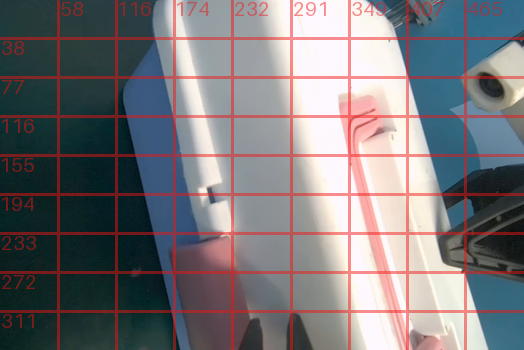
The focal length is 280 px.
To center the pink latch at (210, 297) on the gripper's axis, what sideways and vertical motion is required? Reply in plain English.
2.3 cm to the left and 0.0 cm up in the gripper's frame.

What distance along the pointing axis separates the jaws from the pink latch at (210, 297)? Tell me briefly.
0.8 cm more.

